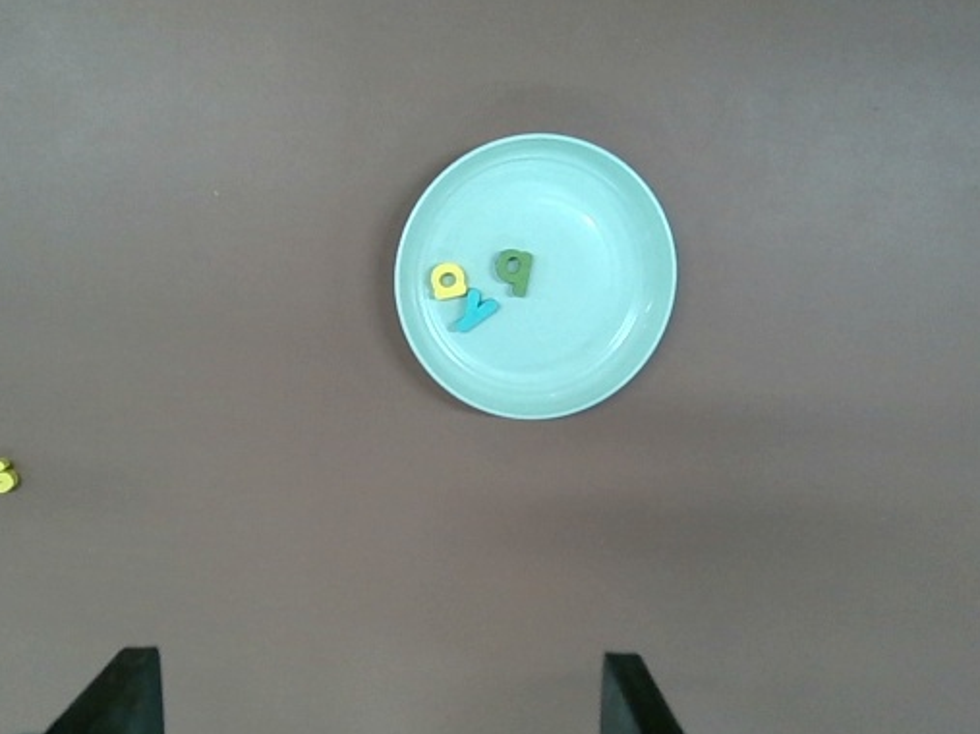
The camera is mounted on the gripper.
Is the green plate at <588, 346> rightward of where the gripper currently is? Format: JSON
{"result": true}

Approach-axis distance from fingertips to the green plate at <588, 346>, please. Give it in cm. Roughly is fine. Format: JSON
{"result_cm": 40}

